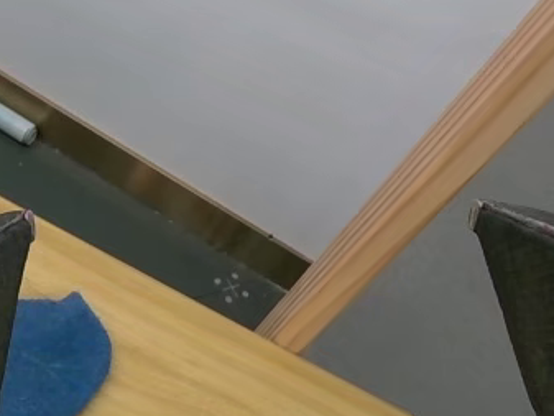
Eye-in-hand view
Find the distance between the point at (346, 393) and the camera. around 16.2in
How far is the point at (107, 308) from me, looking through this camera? around 14.5in
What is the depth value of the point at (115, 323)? around 14.4in
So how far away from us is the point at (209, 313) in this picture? around 15.7in
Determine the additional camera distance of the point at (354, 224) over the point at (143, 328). around 2.4in
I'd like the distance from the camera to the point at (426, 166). around 15.4in
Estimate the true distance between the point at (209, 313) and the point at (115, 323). around 2.4in
